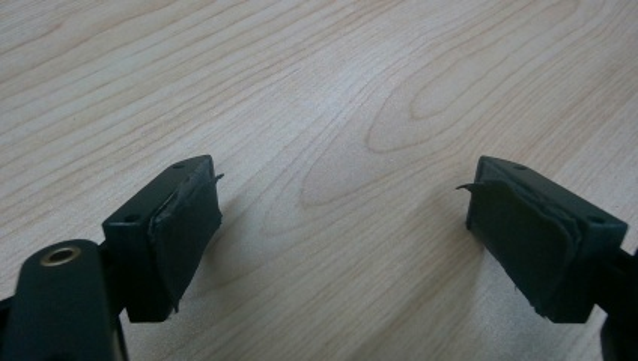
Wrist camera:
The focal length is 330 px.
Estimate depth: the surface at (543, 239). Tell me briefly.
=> Maybe 6.8 centimetres.
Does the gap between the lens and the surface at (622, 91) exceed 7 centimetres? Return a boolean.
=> true
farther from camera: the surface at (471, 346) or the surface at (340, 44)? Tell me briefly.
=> the surface at (340, 44)
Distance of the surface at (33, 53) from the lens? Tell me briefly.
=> Maybe 13.3 centimetres.
